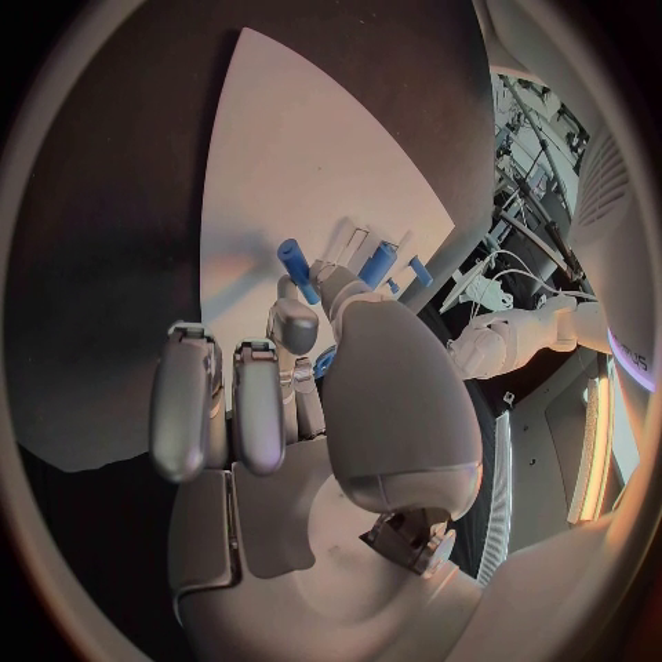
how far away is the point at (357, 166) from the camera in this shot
0.112 metres or so.
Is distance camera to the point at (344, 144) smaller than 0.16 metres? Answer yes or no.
yes
